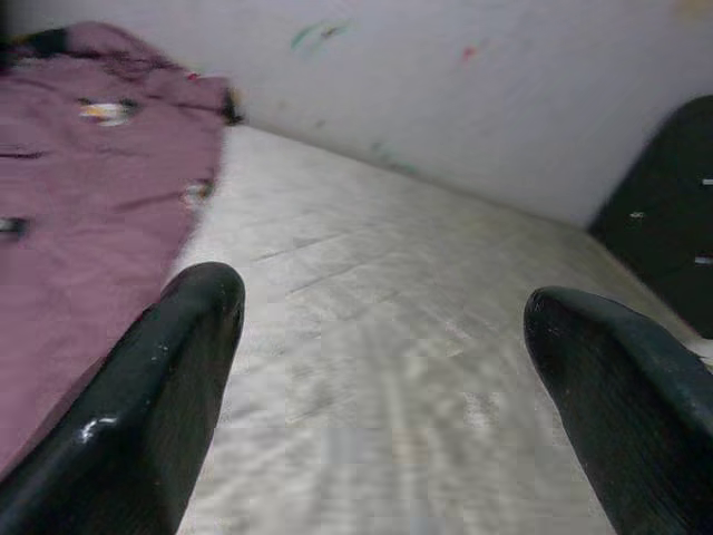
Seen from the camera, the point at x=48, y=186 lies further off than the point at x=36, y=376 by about 25.4cm.
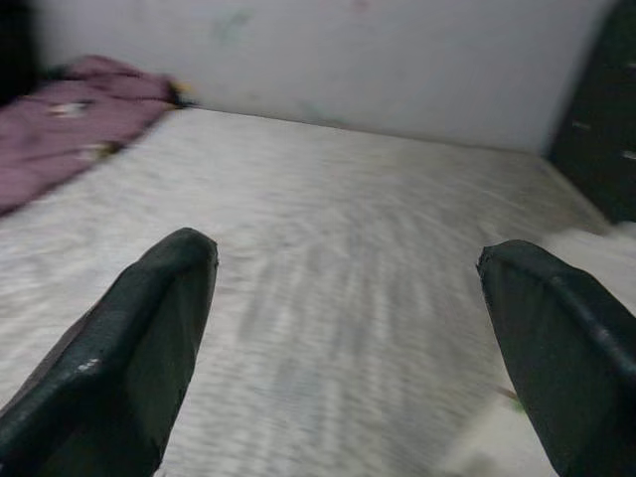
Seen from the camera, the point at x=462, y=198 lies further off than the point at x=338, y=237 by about 20.7cm.
